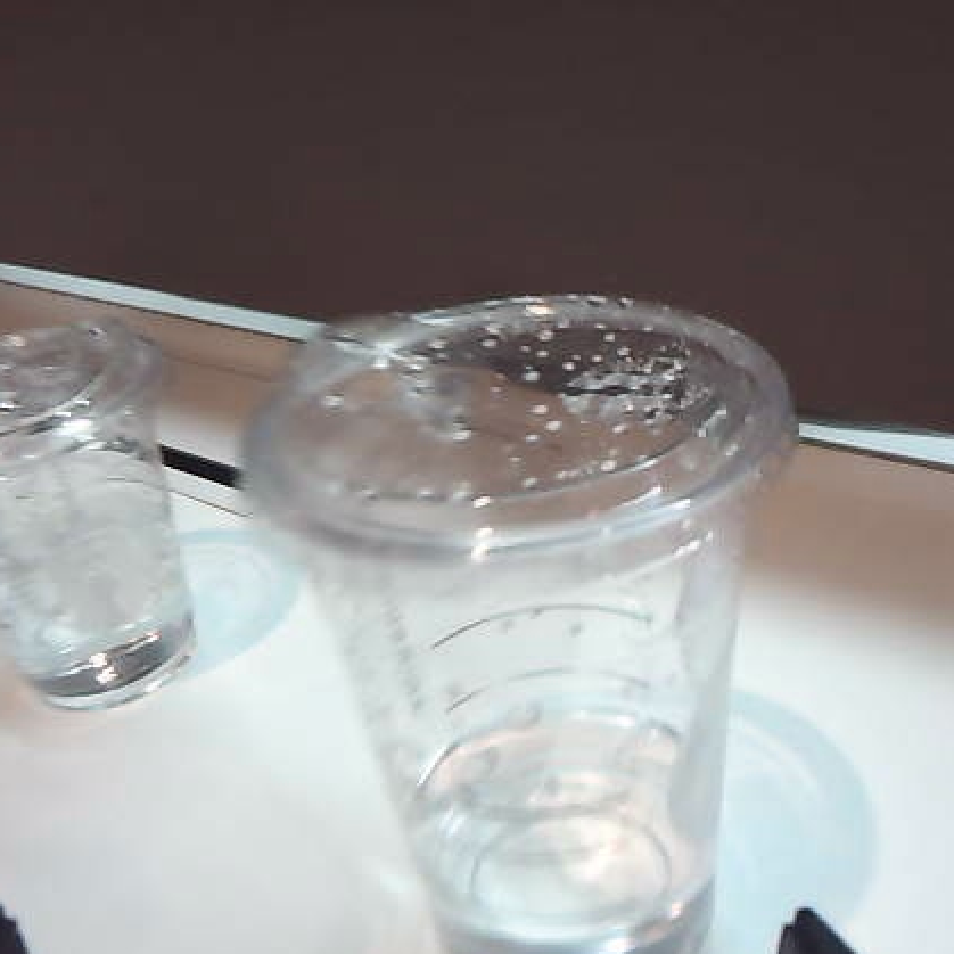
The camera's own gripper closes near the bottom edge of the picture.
If we only count the gripper's forward direction, how far is the cup seen at (21, 449) from the fingertips? Roughly is fine.
About 20cm, forward only.
The gripper must shift which way to line up with the cup seen at (21, 449), left or right?
From what I can see, left.
